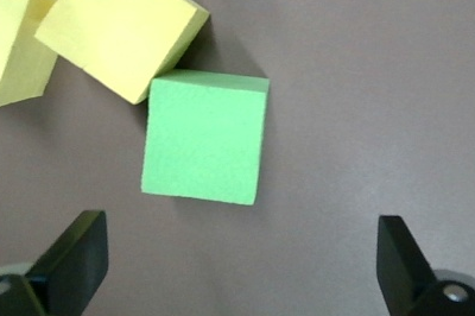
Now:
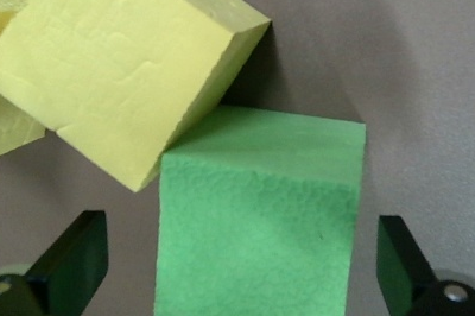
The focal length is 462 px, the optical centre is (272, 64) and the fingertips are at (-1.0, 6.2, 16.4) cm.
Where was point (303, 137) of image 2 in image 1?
[232, 80]
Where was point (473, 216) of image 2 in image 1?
[331, 131]
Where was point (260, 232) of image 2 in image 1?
[209, 123]
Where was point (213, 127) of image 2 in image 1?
[177, 74]
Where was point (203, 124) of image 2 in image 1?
[171, 71]
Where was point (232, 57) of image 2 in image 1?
[191, 28]
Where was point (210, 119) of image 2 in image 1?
[173, 71]
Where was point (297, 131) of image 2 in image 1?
[228, 78]
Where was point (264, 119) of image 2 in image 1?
[207, 73]
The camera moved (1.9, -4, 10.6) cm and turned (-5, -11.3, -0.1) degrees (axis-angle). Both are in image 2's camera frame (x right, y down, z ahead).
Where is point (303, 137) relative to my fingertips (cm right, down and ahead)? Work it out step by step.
Match in image 1: (232, 80)
Lens distortion: small
Without the rotation = (232, 80) rotated by (5, 11.3, 0.1) degrees = (323, 40)
Parallax in y = 40 - 137 = -97 px
Pixels from centre = 40 - 64 = -24 px
Depth = (focal length * move down - pixels from centre * move ahead) / parallax = (462 * (-4) - (-24) * 10.6) / (-97) = (-1848 - (-254.4)) / (-97) = -1593.6 / (-97) = 16.4 cm
Right of the camera = (x - centre x) * depth / focal length = (303 - 272) * 16.4 / 462 = 1.1 cm
Down from the camera = (y - centre y) * depth / focal length = (137 - 64) * 16.4 / 462 = 2.6 cm
From the fingertips = (right, down, depth) - fingertips = (1.1, 2.6, 16.4) - (-1.0, 6.2, 16.4) = (2.1, -3.6, 0.0) cm
Between the fingers? no
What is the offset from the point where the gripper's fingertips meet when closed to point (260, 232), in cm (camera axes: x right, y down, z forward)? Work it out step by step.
Match in image 1: (209, 123)
Lens distortion: small
Without the rotation = (209, 123) rotated by (5, 11.3, 0.1) degrees = (301, 82)
Parallax in y = 82 - 232 = -150 px
Pixels from centre = 82 - 64 = 18 px
Depth = (focal length * move down - pixels from centre * move ahead) / parallax = (462 * (-4) - 18 * 10.6) / (-150) = (-1848 - 190.8) / (-150) = -2038.8 / (-150) = 13.6 cm
Right of the camera = (x - centre x) * depth / focal length = (260 - 272) * 13.6 / 462 = -0.4 cm
Down from the camera = (y - centre y) * depth / focal length = (232 - 64) * 13.6 / 462 = 4.9 cm
From the fingertips = (right, down, depth) - fingertips = (-0.4, 4.9, 13.6) - (-1.0, 6.2, 16.4) = (0.6, -1.3, -2.8) cm
Between the fingers? maybe
